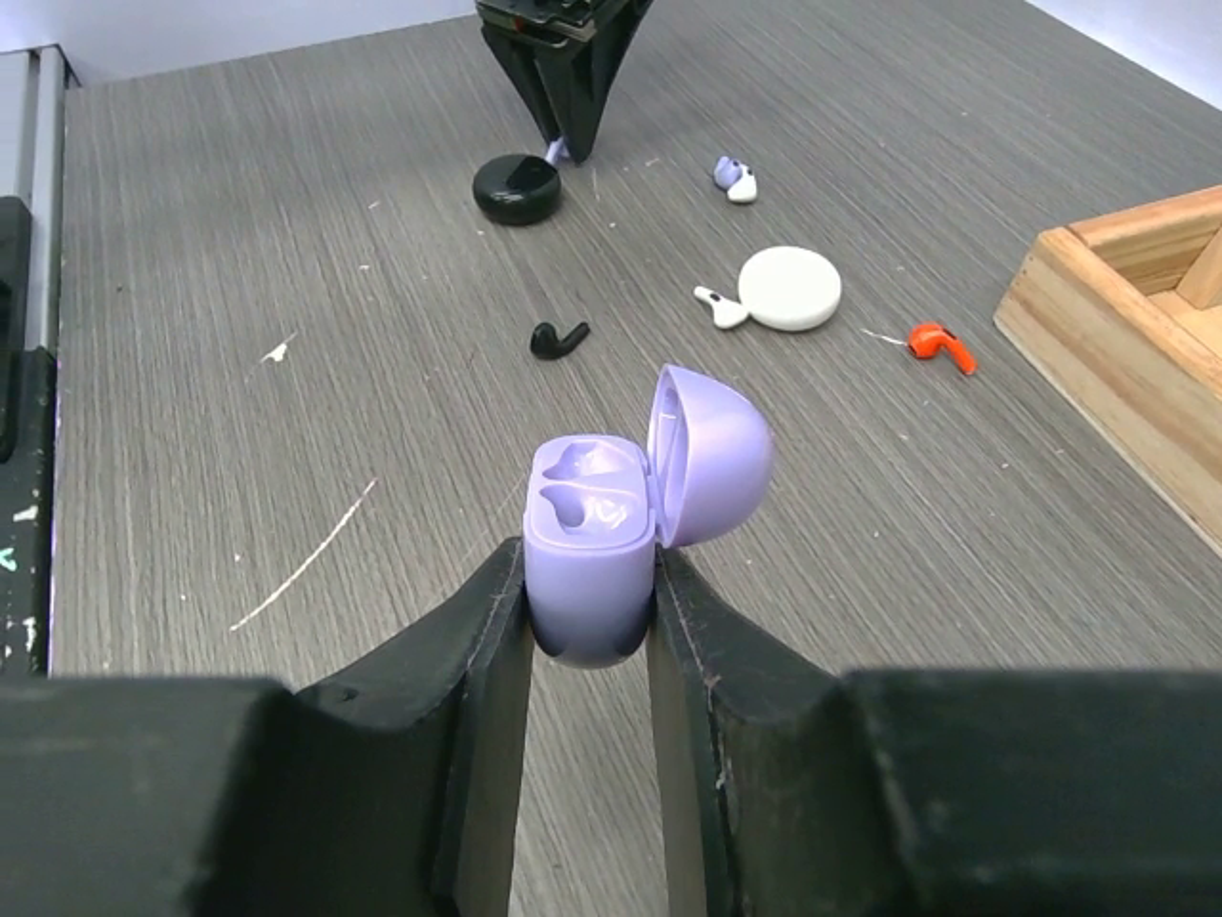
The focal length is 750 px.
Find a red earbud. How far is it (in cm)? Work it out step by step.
Pixel: (934, 344)
Opposite edges: (910, 335), (971, 356)
Size in the image = √((971 − 910)² + (356 − 335)²) = 65 px
Actual size ≈ 2.8 cm
Depth = focal length × actual size / size in the image = 750 × 2.8 / 65 = 32.3 cm
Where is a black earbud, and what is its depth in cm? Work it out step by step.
Pixel: (558, 342)
Opposite edges: (529, 341), (583, 341)
Size in the image = 583 − 529 = 54 px
Actual size ≈ 2.6 cm
Depth = focal length × actual size / size in the image = 750 × 2.6 / 54 = 36.1 cm
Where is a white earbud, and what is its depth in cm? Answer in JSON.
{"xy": [720, 304], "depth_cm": 36.1}
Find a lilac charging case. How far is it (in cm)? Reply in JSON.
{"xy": [596, 537], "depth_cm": 11.0}
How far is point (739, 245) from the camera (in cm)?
40.2
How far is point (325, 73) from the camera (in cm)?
52.3
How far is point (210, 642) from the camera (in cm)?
26.9
